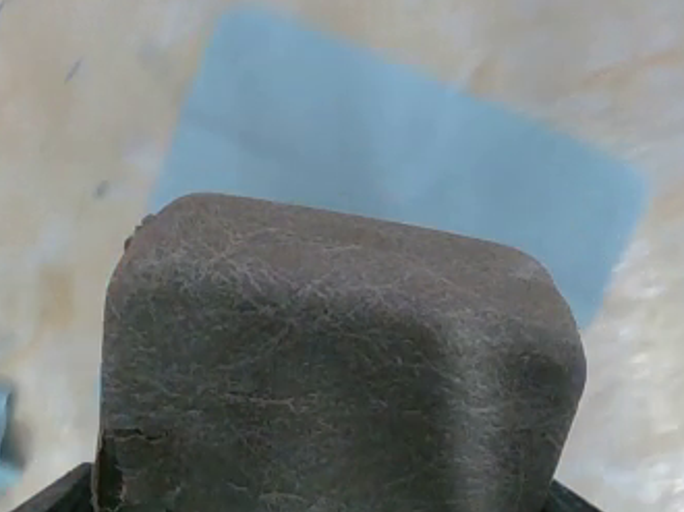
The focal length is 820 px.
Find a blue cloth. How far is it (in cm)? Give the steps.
Pixel: (299, 115)
Edge pixels: (184, 102), (623, 248)
Span in the image = √((623 − 184)² + (248 − 102)²) = 463 px
True span ≈ 13.7 cm
Distance = focal length × true span ÷ span in the image = 820 × 13.7 ÷ 463 = 24.3 cm
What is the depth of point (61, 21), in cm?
24.1
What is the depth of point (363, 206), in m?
0.242
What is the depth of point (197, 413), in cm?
10.4
